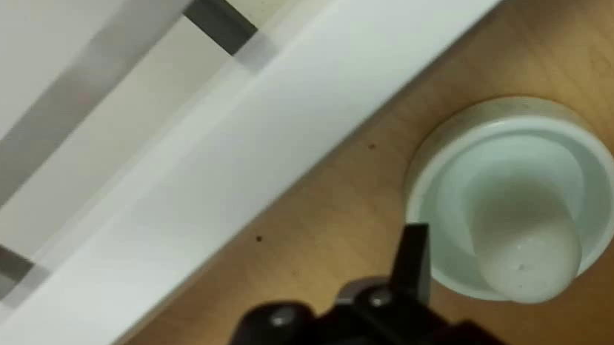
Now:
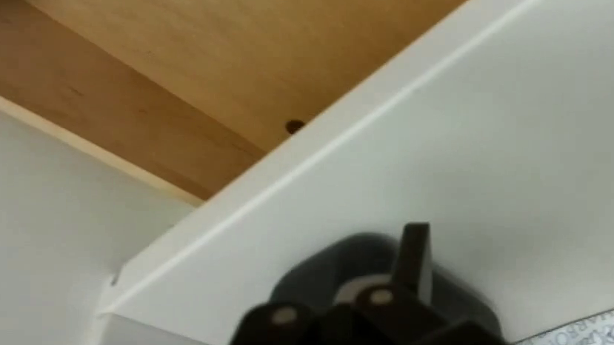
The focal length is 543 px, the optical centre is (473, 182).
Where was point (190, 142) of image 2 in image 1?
out of view
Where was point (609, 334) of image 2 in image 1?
out of view
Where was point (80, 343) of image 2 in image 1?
out of view
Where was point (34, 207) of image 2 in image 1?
out of view
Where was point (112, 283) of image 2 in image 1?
out of view
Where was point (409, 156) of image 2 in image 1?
out of view
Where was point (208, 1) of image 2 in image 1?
out of view
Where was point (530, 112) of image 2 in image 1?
out of view
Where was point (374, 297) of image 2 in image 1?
on the gripper
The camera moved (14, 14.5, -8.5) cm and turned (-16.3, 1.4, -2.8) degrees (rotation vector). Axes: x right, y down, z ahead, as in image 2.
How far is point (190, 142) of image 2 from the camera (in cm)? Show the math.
Match in image 1: out of view, so can't triangulate
Depth by eye ≈ 45.9 cm
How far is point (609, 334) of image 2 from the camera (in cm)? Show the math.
Match in image 1: out of view, so can't triangulate
Depth by eye ≈ 48.1 cm
